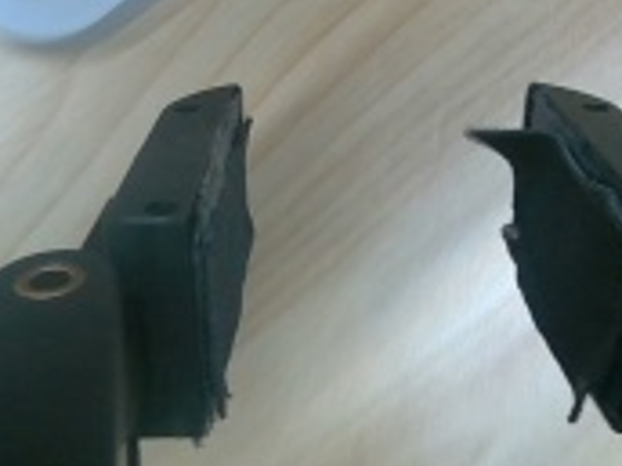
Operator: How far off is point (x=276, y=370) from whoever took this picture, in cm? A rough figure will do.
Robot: Around 17cm.
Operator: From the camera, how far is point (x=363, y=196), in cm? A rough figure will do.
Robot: Around 17cm.
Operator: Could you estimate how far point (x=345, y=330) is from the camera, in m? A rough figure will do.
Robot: Around 0.17m.
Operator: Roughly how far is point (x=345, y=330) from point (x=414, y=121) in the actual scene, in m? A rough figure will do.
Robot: Around 0.05m.
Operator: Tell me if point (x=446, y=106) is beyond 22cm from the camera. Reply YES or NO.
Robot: NO.
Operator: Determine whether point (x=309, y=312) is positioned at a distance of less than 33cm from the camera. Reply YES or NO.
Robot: YES.
